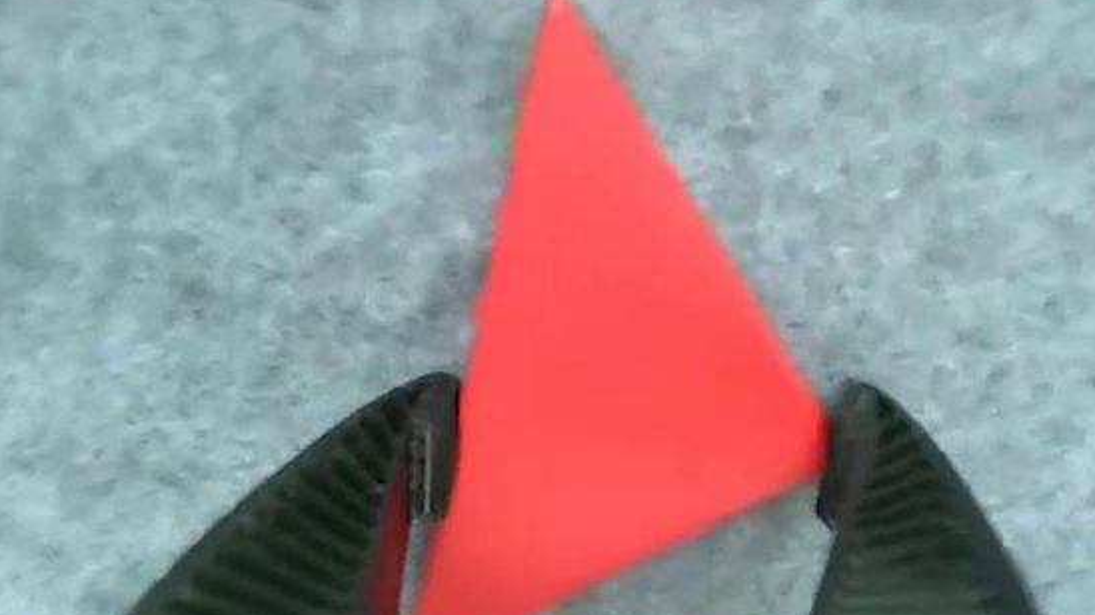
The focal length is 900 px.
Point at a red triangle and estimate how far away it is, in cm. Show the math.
Position in the image: (636, 406)
Opposite edges: (477, 330), (814, 398)
Size in pixels = √((814 − 477)² + (398 − 330)²) = 344 px
Actual size ≈ 4.2 cm
Distance = focal length × actual size ÷ size in pixels = 900 × 4.2 ÷ 344 = 11.0 cm
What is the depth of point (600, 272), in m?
0.10
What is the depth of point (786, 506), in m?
0.12
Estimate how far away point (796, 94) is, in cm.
10.2
